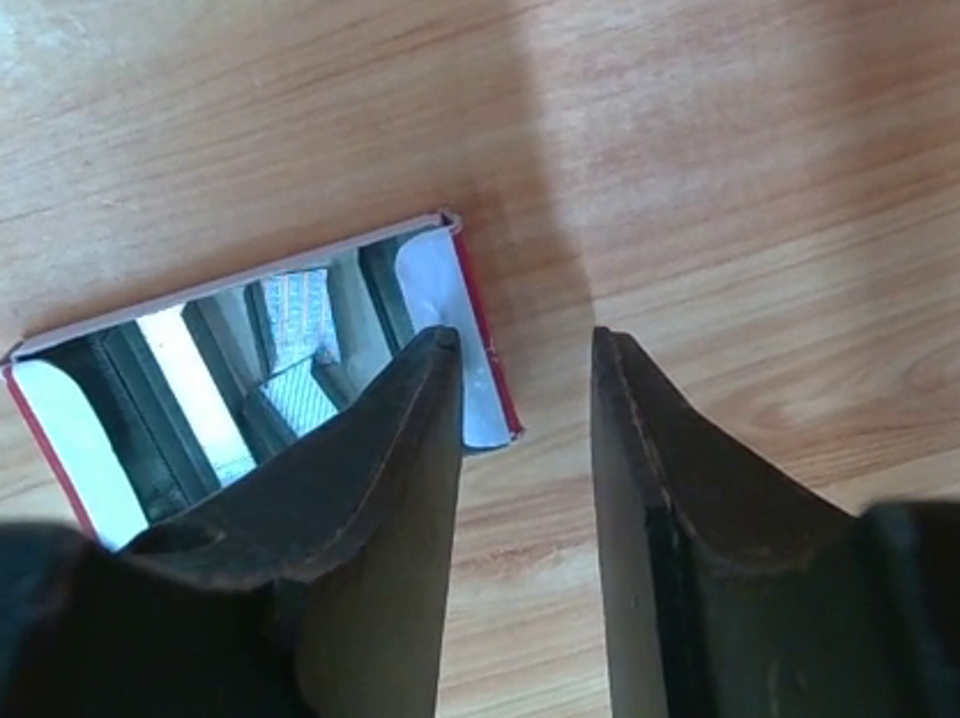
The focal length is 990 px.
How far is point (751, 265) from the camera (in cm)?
16.4
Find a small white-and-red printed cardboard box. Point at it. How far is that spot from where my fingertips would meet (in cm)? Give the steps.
Where the fingertips would meet: pixel (489, 360), depth: about 14.9 cm
Small white-and-red printed cardboard box: pixel (169, 390), depth: about 15.3 cm
Forward = object depth - fingertip depth = 15.3 - 14.9 = 0.4 cm
Right of the fingertips: about -5.0 cm
Down from the fingertips: about 0.5 cm
Total distance = sqrt(forward^2 + right^2 + down^2) = sqrt(0.4^2 + (-5.0)^2 + 0.5^2) = 5.0 cm
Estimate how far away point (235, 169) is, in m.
0.147
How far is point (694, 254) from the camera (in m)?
0.162
